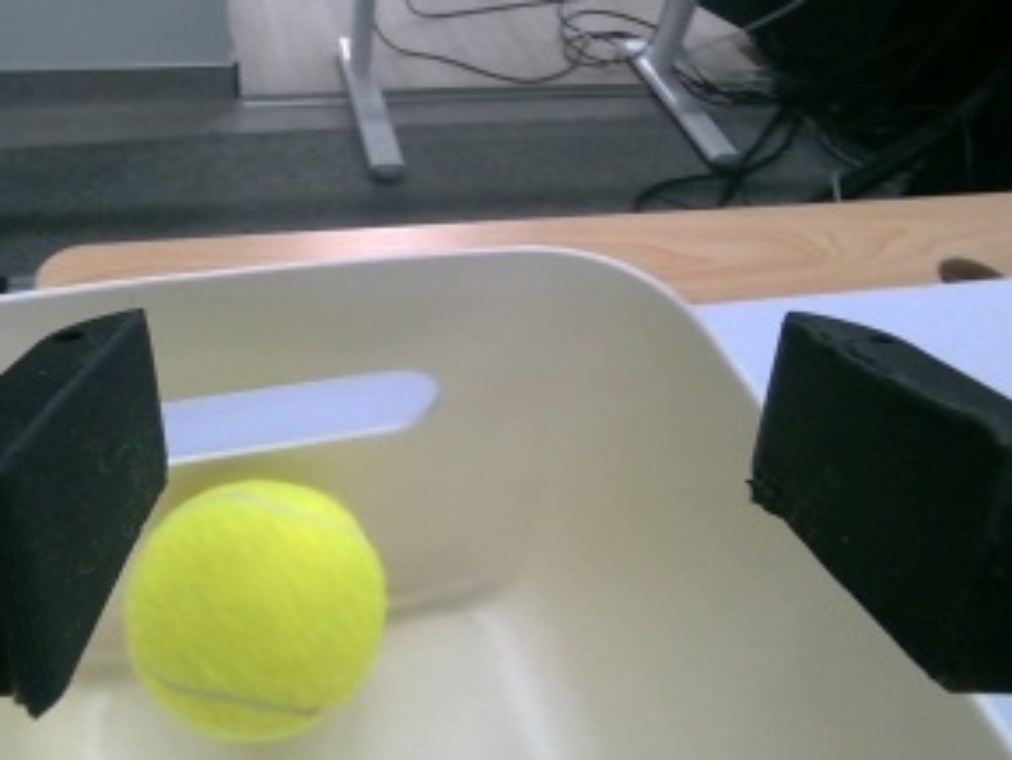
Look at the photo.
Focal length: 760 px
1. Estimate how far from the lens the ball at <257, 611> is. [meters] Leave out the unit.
0.190
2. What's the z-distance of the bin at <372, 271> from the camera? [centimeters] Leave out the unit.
17.0
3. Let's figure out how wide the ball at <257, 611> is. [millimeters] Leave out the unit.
69
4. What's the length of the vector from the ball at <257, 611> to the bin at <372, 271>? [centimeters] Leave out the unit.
8.9
